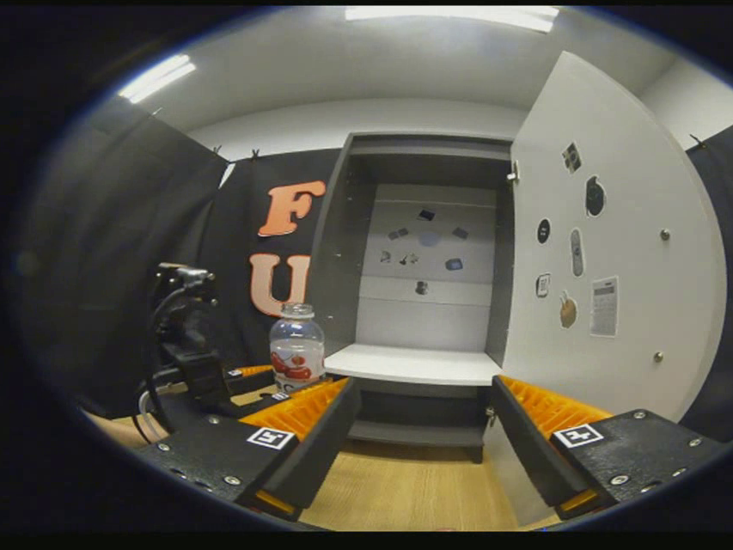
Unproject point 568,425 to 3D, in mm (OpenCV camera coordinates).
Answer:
(71, 66, 66)

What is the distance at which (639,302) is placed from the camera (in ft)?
0.371

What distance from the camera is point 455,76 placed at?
150.8 centimetres

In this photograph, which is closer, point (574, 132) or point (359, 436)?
point (574, 132)

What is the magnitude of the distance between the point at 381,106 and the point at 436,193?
59.84 inches

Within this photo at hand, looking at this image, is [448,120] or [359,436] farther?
[448,120]

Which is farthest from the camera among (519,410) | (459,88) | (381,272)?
(459,88)

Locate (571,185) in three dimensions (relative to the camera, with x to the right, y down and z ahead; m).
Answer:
(0.221, -0.117, 0.225)

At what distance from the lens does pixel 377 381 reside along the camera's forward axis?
0.838 meters

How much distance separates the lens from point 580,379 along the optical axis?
6.92 inches

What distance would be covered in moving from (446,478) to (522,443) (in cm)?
57.2

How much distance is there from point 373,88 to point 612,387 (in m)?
2.483

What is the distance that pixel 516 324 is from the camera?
0.403 m

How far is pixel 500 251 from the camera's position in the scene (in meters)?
0.666

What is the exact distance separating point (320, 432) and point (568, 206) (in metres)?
0.326

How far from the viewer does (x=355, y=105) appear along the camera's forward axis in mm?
1826

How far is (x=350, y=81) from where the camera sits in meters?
1.763

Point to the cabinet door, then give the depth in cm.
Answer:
(619, 252), 14.1 cm
